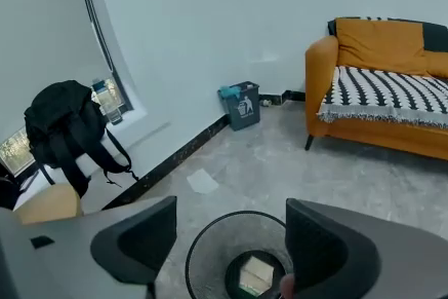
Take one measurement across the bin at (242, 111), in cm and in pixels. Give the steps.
True size ≈ 24.0 cm
Edge pixels: (226, 111), (258, 98)
Size in pixels = √((258 − 226)² + (111 − 98)²) = 35 px
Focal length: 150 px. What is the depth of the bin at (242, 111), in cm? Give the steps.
Distance = focal length × true size / size in pixels = 150 × 24.0 / 35 = 102.9 cm
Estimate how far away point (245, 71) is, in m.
1.252
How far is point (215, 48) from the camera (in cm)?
97.1
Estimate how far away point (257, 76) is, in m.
1.294
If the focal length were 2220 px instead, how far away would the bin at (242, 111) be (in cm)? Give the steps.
Distance = focal length × true size / size in pixels = 2220 × 24.0 / 35 = 1522.3 cm
